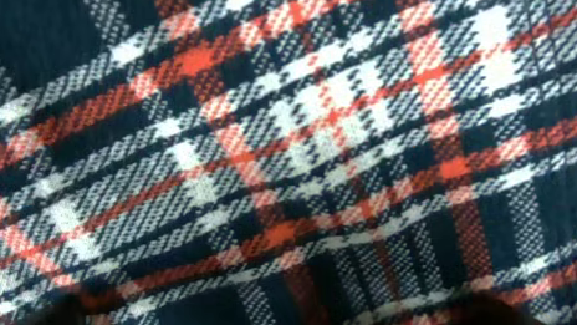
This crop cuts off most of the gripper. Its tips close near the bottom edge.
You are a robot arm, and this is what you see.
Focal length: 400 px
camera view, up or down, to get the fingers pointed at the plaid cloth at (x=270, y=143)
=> up
